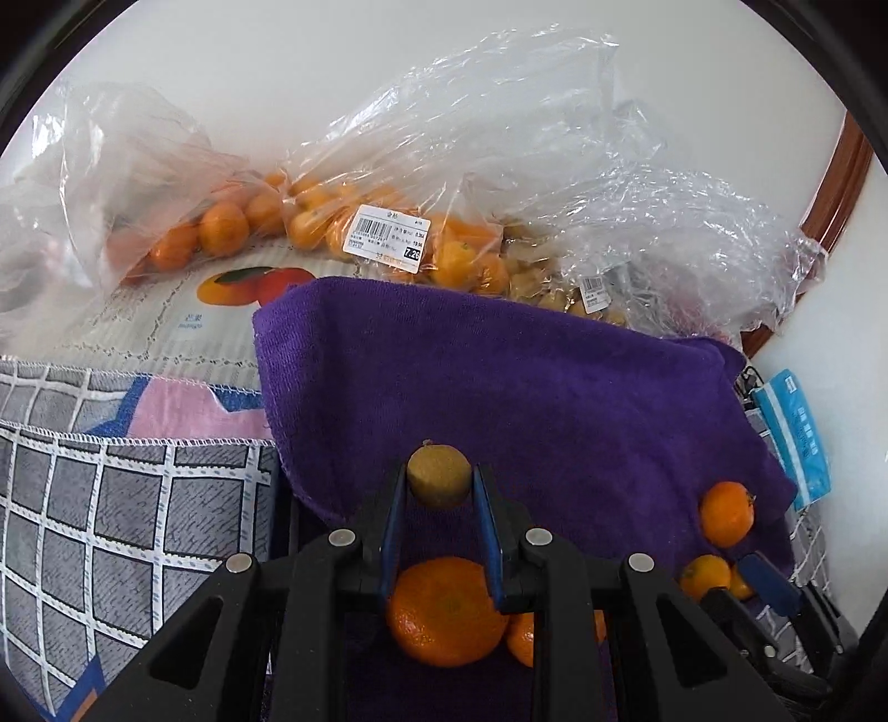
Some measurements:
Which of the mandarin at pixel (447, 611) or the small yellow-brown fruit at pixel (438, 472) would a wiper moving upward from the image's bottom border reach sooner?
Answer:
the mandarin
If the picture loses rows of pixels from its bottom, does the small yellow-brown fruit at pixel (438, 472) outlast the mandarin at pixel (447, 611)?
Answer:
yes
